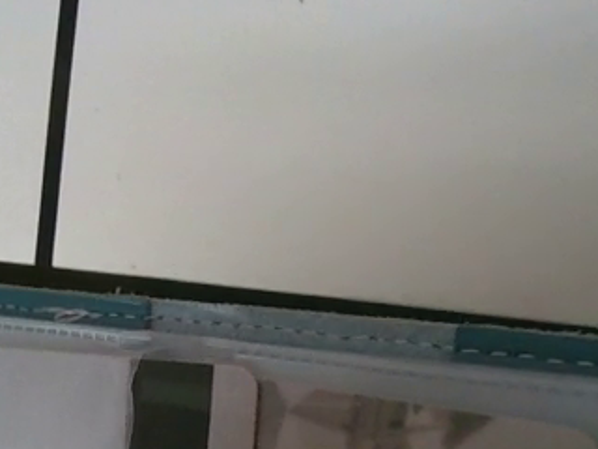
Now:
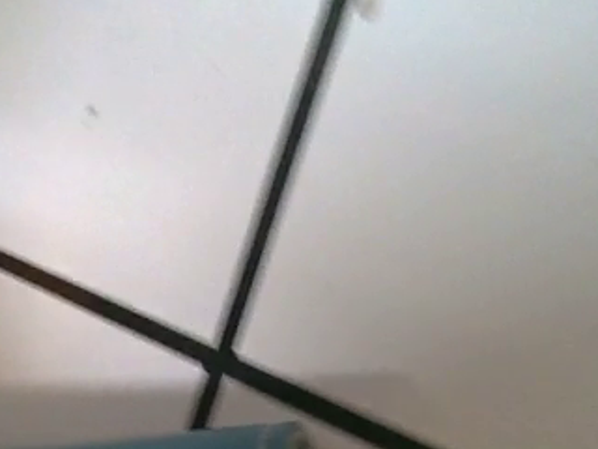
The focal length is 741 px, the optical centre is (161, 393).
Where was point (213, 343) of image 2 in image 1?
[35, 263]
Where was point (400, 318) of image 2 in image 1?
[180, 182]
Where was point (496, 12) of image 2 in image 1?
out of view
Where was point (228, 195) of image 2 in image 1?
[21, 125]
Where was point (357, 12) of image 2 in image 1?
out of view
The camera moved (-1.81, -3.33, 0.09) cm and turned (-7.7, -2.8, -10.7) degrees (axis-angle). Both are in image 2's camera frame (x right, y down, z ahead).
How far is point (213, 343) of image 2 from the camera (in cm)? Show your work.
Match in image 1: (35, 263)
Lens distortion: small
Corrected for the turn = (35, 263) rotated by (7.7, 2.8, 10.7) degrees = (105, 140)
Shift in y = 140 - 343 = -203 px
Pixels from centre = 140 - 393 = -253 px
Depth = (focal length * move down - pixels from centre * move ahead) / shift = (741 * (-3.33) - (-253) * 0.09) / (-203) = (-2467.53 - (-22.77)) / (-203) = -2444.76 / (-203) = 12.0 cm
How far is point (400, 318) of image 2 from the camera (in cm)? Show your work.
Match in image 1: (180, 182)
Lens distortion: small
Corrected for the turn = (180, 182) rotated by (7.7, 2.8, 10.7) degrees = (269, 80)
Shift in y = 80 - 318 = -238 px
Pixels from centre = 80 - 393 = -313 px
Depth = (focal length * move down - pixels from centre * move ahead) / shift = (741 * (-3.33) - (-313) * 0.09) / (-238) = (-2467.53 - (-28.17)) / (-238) = -2439.36 / (-238) = 10.2 cm
